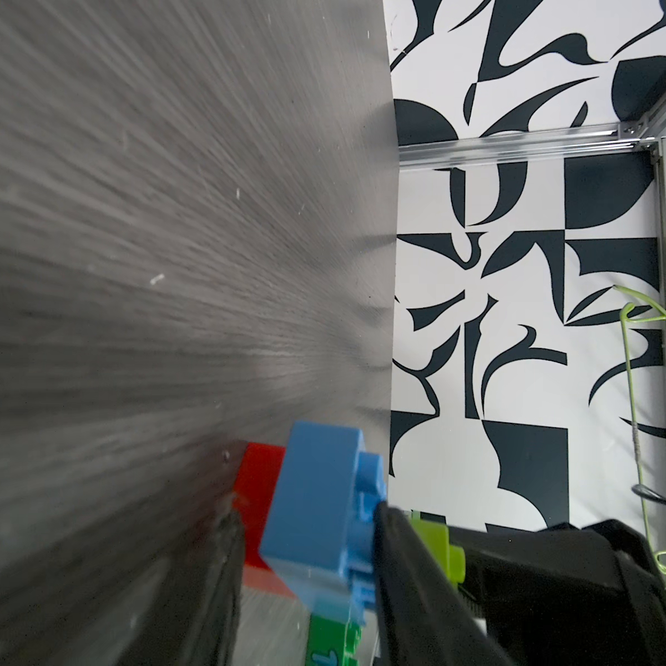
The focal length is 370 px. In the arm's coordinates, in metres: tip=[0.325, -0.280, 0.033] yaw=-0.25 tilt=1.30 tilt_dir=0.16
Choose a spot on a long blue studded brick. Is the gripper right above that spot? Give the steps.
Long blue studded brick: pixel (333, 482)
Where the gripper would land: (260, 522)
Gap right in the picture ≈ -0.004 m
Gap up in the picture ≈ 0.015 m
Picture right, in the arm's axes = (cos(yaw), sin(yaw)) = (cos(-0.25), sin(-0.25)) = (0.969, -0.247)
Picture up, in the arm's axes = (-sin(yaw), cos(yaw)) = (0.247, 0.969)
Move = gap right * picture right + gap up * picture up = -0.004 * (0.969, -0.247) + 0.015 * (0.247, 0.969) = (0.000, 0.016) m
Goal = tip + move = (0.325, -0.280) + (0.000, 0.016) = (0.325, -0.264) m
Distance to move = sqrt(0.000^2 + 0.016^2) = 0.016 m
Lined up (within 0.02 m)? 0.016 < 0.02, so yes
